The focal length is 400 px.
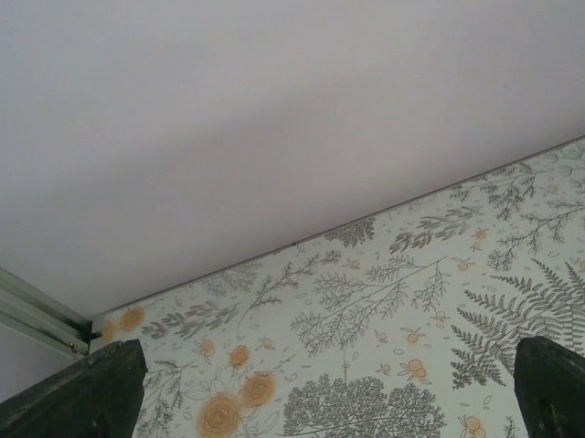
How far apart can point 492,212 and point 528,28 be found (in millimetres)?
175

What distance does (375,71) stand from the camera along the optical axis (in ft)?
1.084

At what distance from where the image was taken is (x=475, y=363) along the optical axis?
31.7cm

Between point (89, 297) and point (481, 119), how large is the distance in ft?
1.520

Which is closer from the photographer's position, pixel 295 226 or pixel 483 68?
pixel 483 68

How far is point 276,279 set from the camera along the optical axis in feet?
1.392

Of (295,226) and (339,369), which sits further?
(295,226)

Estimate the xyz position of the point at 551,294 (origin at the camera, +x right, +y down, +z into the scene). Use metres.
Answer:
(0.229, 0.067, 0.333)

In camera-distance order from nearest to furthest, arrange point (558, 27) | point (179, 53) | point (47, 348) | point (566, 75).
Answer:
point (179, 53) → point (558, 27) → point (566, 75) → point (47, 348)

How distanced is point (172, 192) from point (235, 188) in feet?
0.191

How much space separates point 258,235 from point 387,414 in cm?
22.0

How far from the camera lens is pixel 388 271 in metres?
0.393

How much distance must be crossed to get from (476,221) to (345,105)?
0.185 metres

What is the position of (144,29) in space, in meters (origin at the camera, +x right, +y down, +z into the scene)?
(-0.101, -0.130, 0.276)

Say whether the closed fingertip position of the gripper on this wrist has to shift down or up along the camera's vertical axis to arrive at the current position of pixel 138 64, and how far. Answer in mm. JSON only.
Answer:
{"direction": "up", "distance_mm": 146}

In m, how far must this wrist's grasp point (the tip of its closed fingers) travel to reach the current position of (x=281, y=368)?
0.288

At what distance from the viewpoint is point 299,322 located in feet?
1.269

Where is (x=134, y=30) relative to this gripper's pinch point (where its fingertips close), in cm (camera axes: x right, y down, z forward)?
(-11.6, -16.3, 18.1)

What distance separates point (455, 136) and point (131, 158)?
1.023ft

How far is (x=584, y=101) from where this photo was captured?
399mm

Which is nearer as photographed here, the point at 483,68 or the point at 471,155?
the point at 483,68

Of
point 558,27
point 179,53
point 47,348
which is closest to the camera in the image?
point 179,53

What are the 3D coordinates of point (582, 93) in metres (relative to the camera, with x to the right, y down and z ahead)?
(0.305, -0.132, 0.391)

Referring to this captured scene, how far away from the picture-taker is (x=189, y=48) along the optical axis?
0.954ft

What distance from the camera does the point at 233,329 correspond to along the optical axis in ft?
1.318

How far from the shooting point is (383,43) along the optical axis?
313 mm

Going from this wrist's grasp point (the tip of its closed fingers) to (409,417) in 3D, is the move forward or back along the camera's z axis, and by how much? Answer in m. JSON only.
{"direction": "forward", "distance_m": 0.213}
